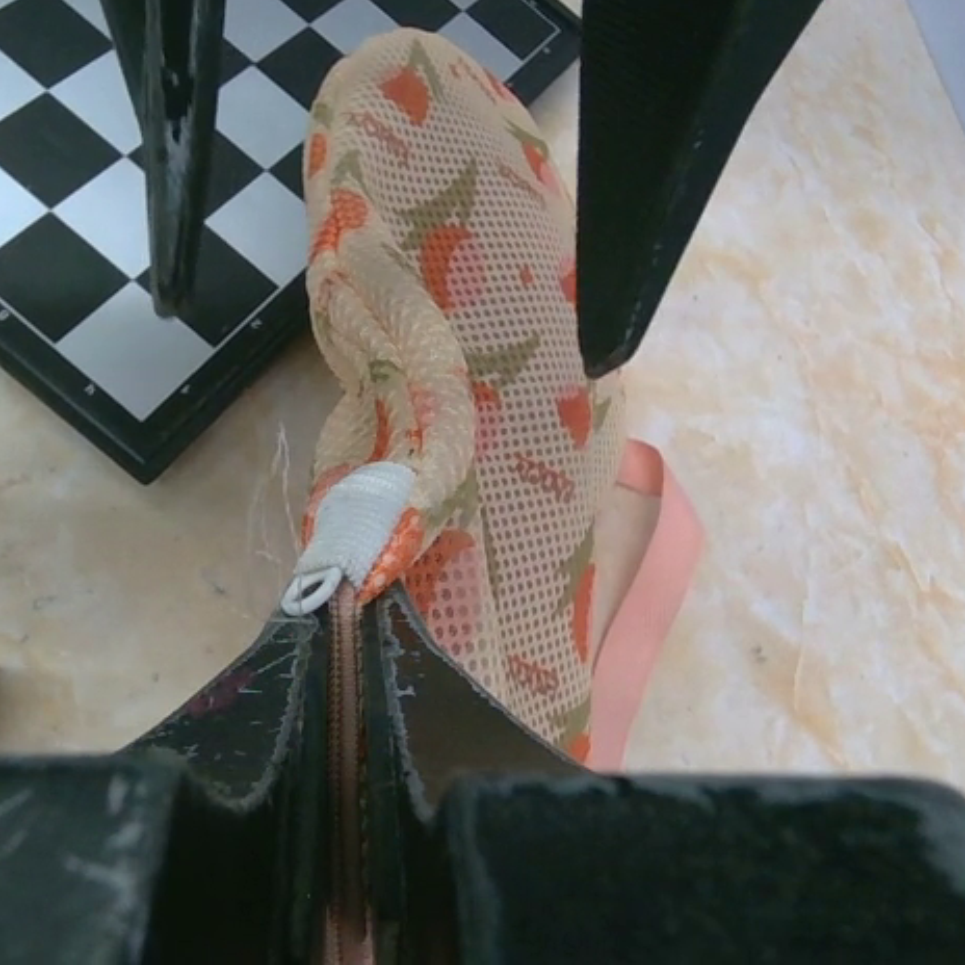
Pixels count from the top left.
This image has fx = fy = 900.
Tapping the pink strap at (654, 595) on its right edge sends it which way, away from the centre or toward the centre of the image? Answer: toward the centre
If someone said the camera shows the pink strap at (654, 595) on the gripper's right, would you agree or disagree? Answer: agree
